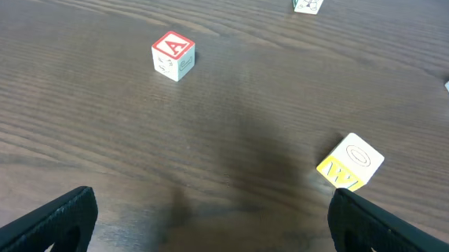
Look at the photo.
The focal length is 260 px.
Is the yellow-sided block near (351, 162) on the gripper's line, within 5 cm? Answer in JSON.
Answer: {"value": false}
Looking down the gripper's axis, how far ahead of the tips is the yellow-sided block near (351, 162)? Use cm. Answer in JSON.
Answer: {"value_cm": 7.8}
